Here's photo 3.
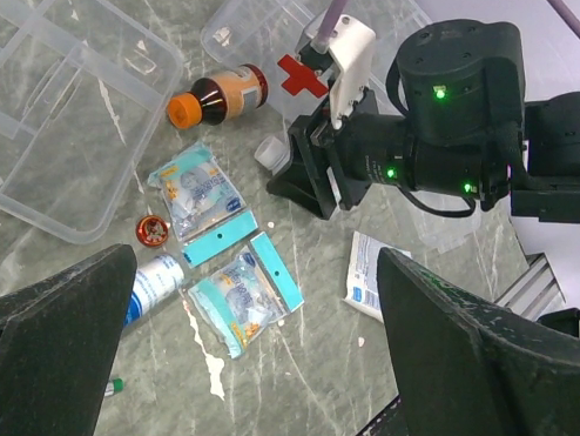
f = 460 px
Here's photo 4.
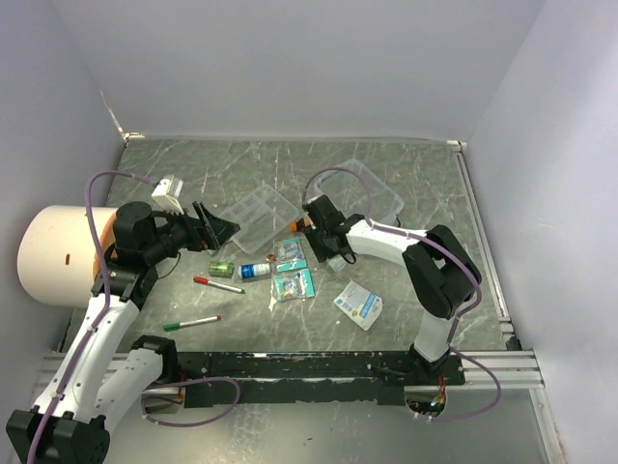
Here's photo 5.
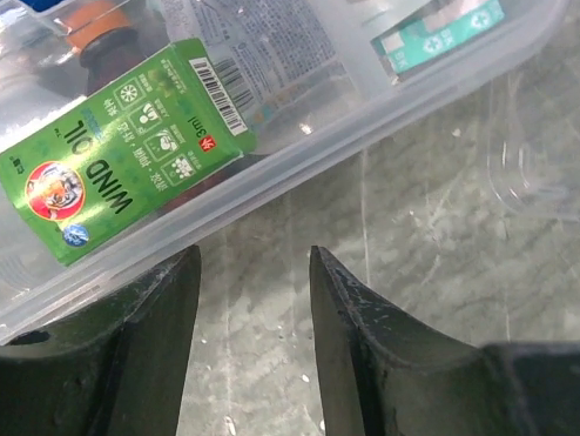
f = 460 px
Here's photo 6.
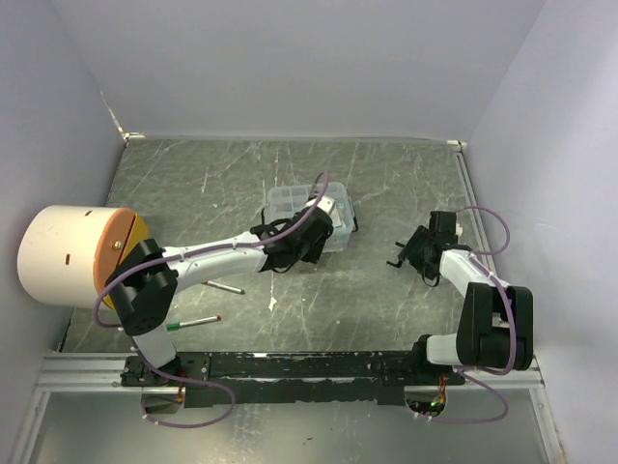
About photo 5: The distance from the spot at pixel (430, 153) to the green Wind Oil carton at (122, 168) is 16 cm.
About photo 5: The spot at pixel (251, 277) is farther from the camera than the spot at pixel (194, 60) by 7 cm.
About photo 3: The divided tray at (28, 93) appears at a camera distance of 34 cm.
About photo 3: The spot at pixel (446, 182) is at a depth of 33 cm.
